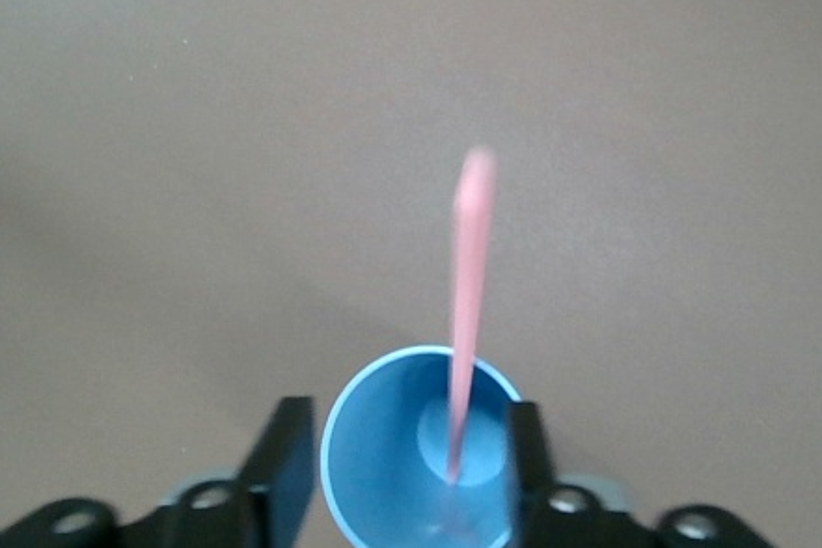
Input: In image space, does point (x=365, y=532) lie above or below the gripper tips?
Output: Below.
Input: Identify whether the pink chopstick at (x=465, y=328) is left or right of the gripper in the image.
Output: Right!
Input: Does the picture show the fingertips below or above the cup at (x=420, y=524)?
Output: Above.
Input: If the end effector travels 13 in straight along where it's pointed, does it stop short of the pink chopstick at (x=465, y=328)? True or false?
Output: False.
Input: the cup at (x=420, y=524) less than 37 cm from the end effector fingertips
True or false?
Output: True.
